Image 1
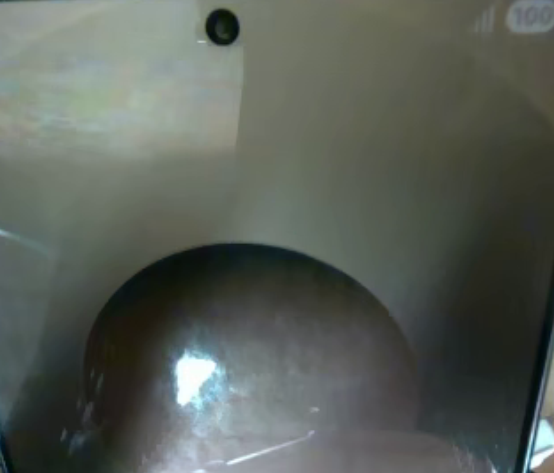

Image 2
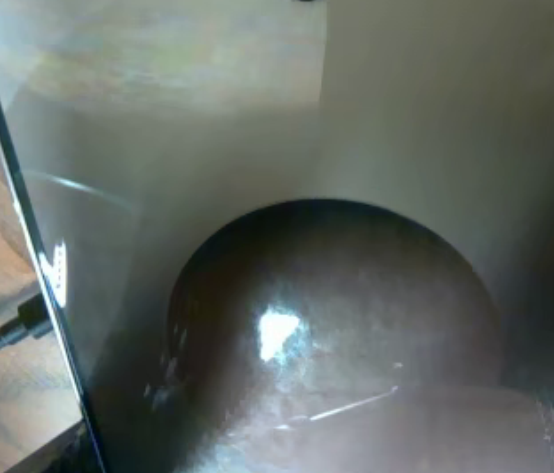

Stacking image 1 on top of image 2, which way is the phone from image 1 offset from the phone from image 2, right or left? left
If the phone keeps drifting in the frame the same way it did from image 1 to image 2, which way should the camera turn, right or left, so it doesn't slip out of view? right
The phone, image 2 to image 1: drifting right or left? left
